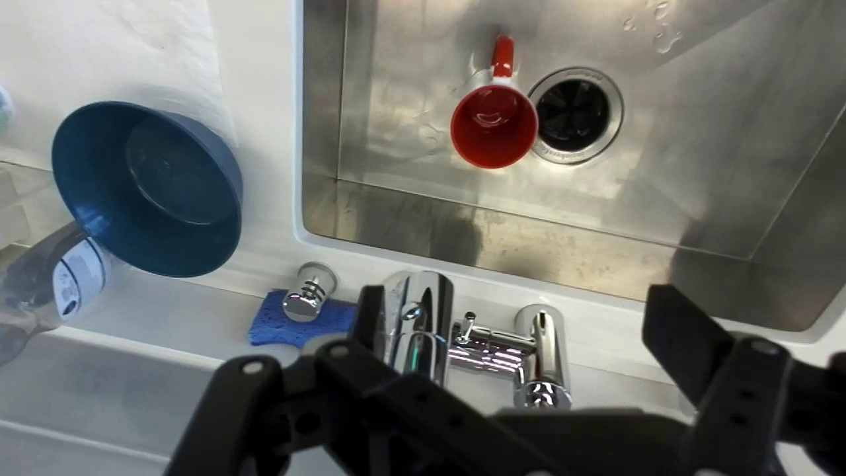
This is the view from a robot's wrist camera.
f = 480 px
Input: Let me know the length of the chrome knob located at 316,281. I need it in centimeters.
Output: 6.8 cm
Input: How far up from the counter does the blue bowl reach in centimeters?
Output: 6.6 cm
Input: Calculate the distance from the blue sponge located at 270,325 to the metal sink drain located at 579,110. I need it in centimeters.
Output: 43.8 cm
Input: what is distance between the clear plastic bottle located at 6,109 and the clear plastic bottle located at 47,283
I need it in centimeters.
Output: 18.7 cm
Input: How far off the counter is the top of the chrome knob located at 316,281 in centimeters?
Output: 6.1 cm
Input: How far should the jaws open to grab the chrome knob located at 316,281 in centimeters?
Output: 3.4 cm
